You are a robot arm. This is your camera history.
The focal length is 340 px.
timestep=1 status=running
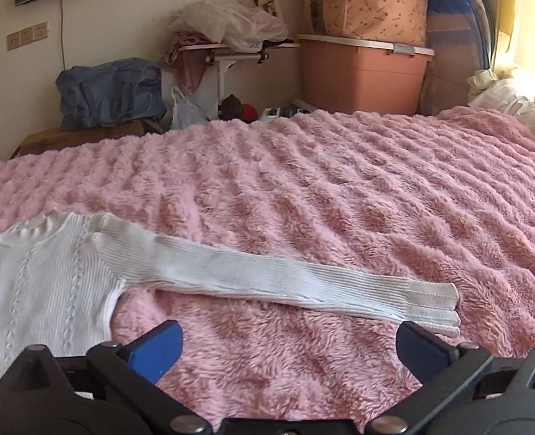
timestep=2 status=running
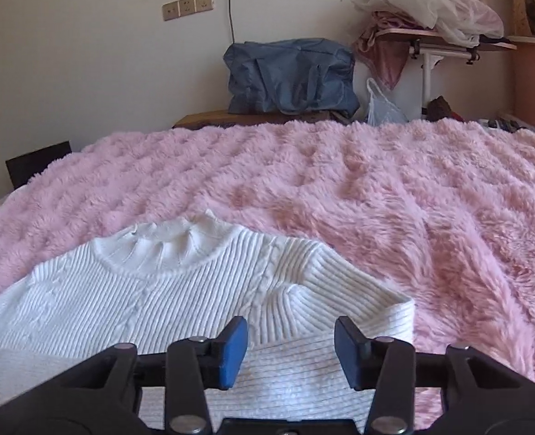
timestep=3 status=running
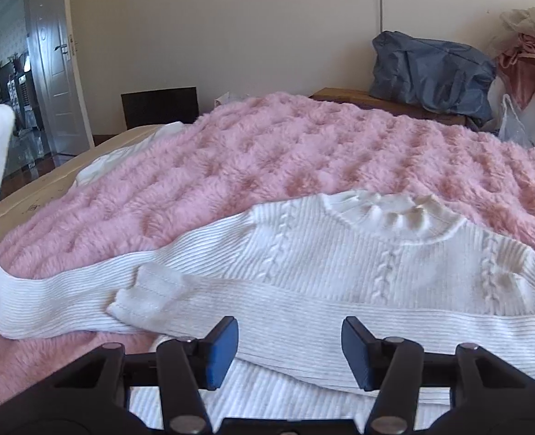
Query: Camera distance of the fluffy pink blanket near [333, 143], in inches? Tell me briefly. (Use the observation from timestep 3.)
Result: About 23.4 inches.
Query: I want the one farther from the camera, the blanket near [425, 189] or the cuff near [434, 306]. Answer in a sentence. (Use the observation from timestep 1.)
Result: The blanket lies farther out.
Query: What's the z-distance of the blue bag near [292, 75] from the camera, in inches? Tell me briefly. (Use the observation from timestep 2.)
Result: 49.4 inches.
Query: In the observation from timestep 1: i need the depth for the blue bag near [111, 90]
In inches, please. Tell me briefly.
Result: Maybe 54.8 inches.
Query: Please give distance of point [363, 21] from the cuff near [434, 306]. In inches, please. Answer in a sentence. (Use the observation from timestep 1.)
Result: I'd say 46.9 inches.
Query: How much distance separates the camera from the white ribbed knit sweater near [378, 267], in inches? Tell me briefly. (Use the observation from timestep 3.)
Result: About 12.0 inches.
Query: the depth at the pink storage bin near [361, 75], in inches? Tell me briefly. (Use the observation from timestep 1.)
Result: Roughly 49.3 inches from the viewpoint.
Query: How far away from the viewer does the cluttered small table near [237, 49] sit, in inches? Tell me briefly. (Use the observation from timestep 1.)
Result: About 51.8 inches.
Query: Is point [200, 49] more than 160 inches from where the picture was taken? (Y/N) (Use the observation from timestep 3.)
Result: N
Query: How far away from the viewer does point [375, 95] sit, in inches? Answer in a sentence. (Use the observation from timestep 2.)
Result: It's about 50.9 inches away.
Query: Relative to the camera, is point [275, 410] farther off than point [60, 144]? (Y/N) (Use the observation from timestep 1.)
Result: N
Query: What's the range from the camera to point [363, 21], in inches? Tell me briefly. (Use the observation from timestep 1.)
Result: 45.2 inches.
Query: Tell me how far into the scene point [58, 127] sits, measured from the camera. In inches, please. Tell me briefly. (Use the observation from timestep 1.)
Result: About 60.3 inches.
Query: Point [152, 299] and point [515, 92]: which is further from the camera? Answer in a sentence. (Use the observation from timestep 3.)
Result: Point [515, 92] is the more distant one.
